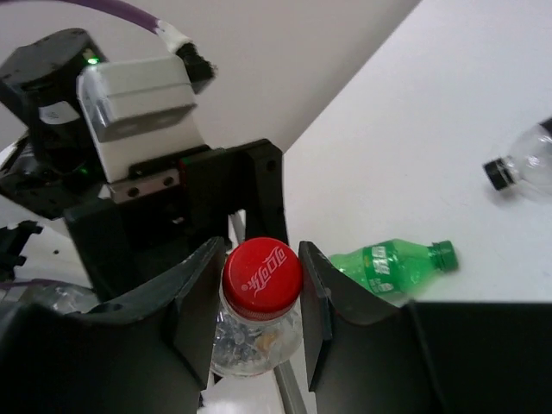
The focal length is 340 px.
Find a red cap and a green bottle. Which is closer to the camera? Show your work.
Red cap: at (263, 273), depth ~ 12.2 cm
Green bottle: at (392, 266), depth ~ 37.5 cm
Compare the depths: 12.2 < 37.5
Closer: red cap
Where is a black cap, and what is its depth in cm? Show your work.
Position in the image: (497, 172)
Endpoints: (492, 161), (505, 187)
Span in the image = sqrt((505 - 492)**2 + (187 - 161)**2) = 29 px
Actual span ~ 3.1 cm
Depth = focal length * actual span / span in the image = 340 * 3.1 / 29 = 36.3 cm
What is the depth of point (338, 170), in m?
0.603
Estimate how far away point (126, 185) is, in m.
0.191
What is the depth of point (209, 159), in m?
0.207
